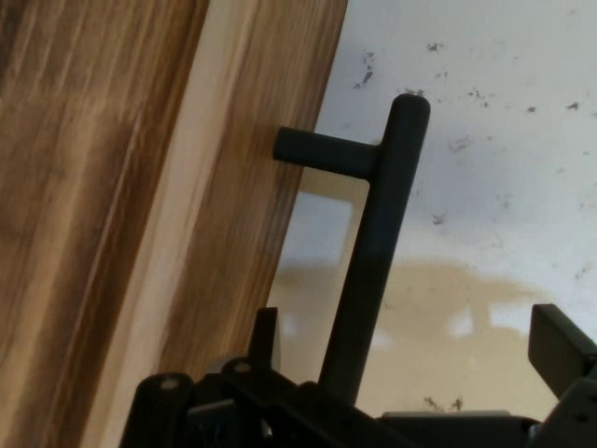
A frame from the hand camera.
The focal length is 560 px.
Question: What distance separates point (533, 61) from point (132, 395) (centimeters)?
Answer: 23.3 cm

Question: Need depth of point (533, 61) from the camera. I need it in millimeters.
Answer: 275 mm

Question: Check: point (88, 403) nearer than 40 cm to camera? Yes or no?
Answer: Yes

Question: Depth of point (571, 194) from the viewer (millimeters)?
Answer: 262 mm

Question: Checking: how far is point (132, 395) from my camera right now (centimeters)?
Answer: 16.9 cm

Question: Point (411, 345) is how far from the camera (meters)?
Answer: 0.269 m

